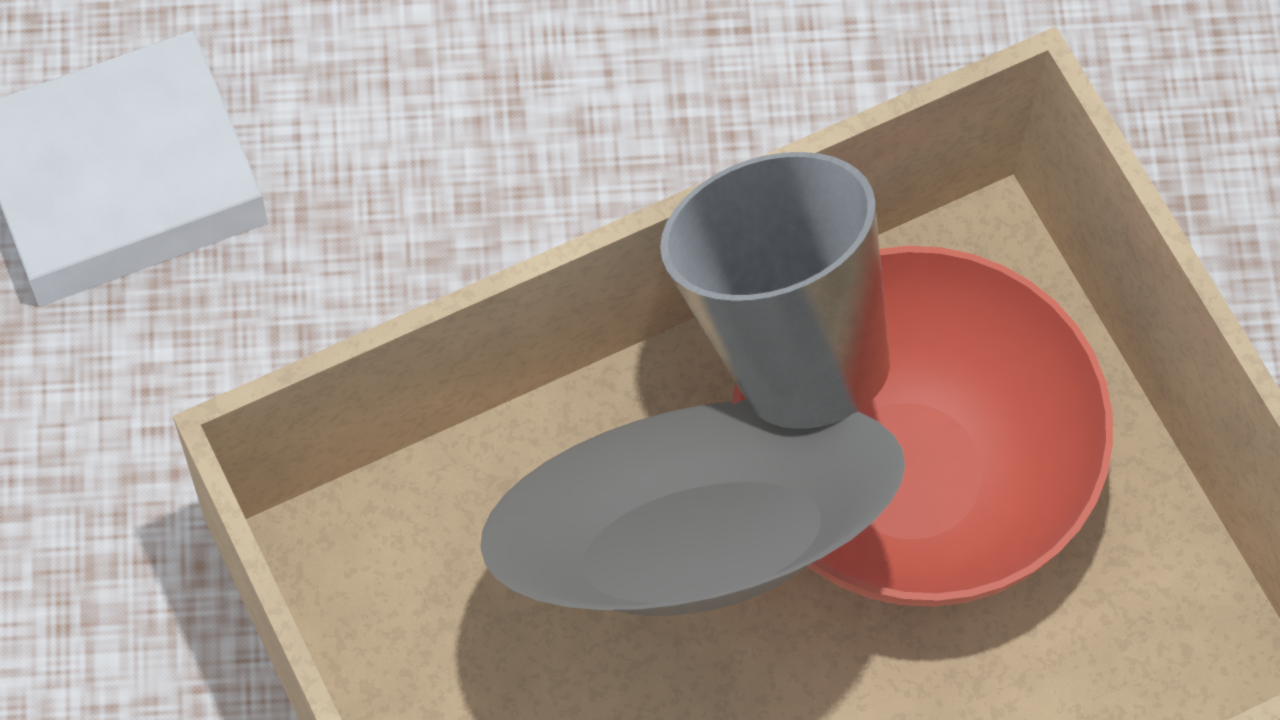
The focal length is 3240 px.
- will need to grip the cup seen at [773, 245], how wide is it
a: 0.04 metres b: 0.17 metres c: 0.08 metres
- c
- From where this photo was taken, how far away is the bowl seen at [977, 433]?
a: 2.78 metres b: 1.40 metres c: 1.98 metres
- b
